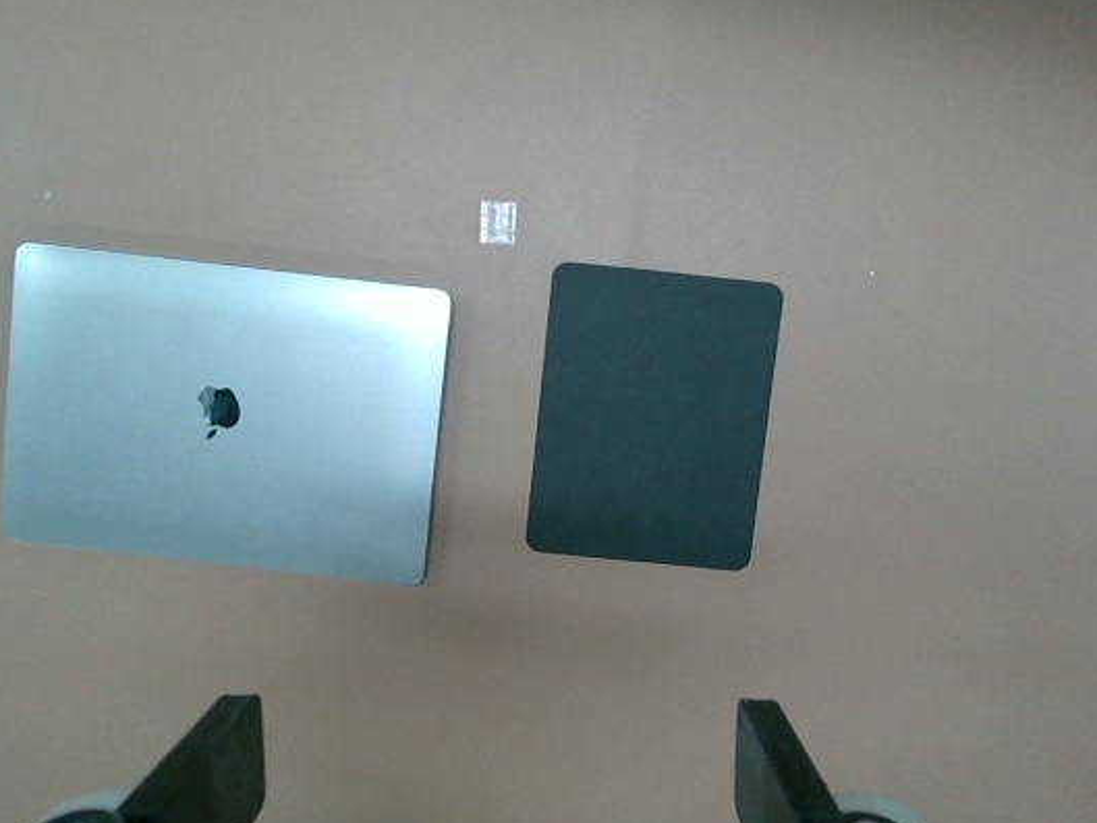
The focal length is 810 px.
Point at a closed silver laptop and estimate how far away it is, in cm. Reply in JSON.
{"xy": [224, 417], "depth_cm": 56.6}
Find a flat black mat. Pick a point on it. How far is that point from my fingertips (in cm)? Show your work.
Where the fingertips would meet: at (501, 717), depth ≈ 16.4 cm
Flat black mat: at (654, 417), depth ≈ 57.2 cm
Ahead = object depth − fingertip depth = 57.2 − 16.4 = 40.8 cm
Right of the fingertips ≈ 8.3 cm
Down from the fingertips ≈ -5.9 cm
Distance = √(ahead² + right² + down²) = √(40.8² + 8.3² + (-5.9)²) = 42.1 cm
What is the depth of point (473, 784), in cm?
59.7
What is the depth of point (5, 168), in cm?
55.7
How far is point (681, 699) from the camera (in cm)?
59.1
